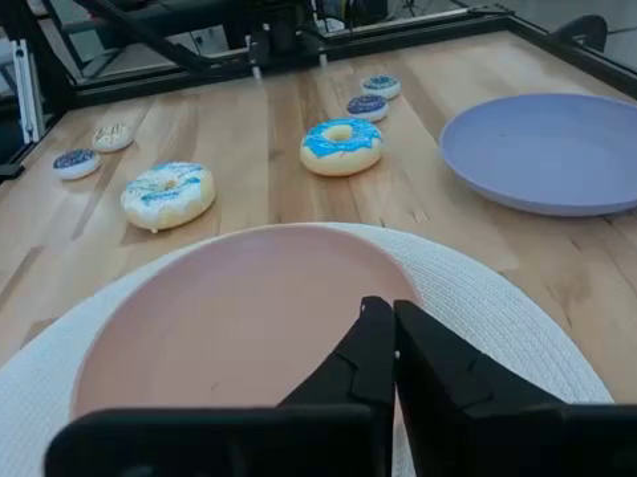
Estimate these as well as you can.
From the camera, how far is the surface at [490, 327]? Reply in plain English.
The camera sees the surface at [490, 327] at a depth of 10.1 inches.

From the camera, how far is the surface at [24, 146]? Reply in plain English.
The camera sees the surface at [24, 146] at a depth of 24.3 inches.

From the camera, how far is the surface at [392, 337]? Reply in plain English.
The camera sees the surface at [392, 337] at a depth of 3.2 inches.

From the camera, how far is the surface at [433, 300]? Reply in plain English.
The camera sees the surface at [433, 300] at a depth of 11.1 inches.

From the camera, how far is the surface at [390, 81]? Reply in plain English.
The camera sees the surface at [390, 81] at a depth of 22.7 inches.

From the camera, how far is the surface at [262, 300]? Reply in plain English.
The camera sees the surface at [262, 300] at a depth of 12.0 inches.

